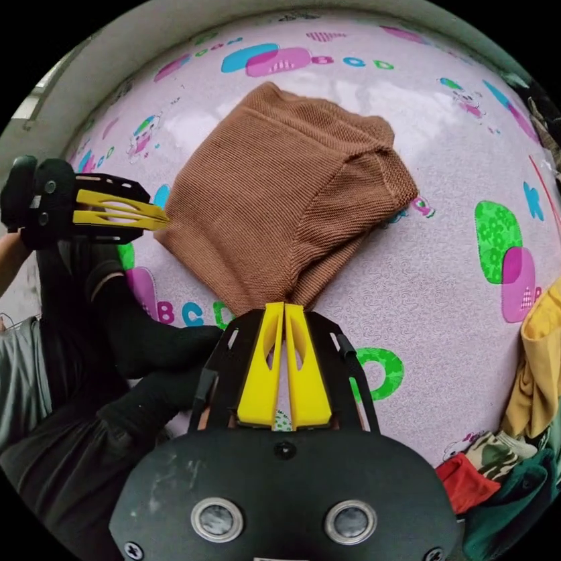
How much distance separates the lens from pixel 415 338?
187 millimetres

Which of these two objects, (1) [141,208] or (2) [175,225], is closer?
(1) [141,208]

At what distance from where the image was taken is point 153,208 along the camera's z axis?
0.612ft

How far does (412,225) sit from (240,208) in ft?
0.645

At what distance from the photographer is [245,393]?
0.200 feet

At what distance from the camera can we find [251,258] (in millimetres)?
198

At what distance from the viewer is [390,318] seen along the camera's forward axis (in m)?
0.195

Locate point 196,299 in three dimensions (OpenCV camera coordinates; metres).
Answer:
(-0.119, 0.024, 0.250)

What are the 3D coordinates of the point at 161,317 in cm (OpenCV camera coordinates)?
(-19.4, 5.5, 26.8)

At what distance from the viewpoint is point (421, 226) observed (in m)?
0.183

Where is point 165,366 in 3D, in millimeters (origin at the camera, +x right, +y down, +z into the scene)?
(-142, 101, 189)

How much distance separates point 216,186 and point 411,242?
233mm

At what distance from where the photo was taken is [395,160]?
0.159 meters

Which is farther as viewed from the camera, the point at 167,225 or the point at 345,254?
the point at 167,225

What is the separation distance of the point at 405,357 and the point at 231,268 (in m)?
0.239

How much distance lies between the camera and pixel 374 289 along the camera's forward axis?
19.9 centimetres

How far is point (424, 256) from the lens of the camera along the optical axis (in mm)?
183

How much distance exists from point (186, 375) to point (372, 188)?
0.291 meters

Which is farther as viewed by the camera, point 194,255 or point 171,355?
point 194,255

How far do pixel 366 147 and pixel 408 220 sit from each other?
9.5 cm

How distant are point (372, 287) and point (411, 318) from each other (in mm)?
64
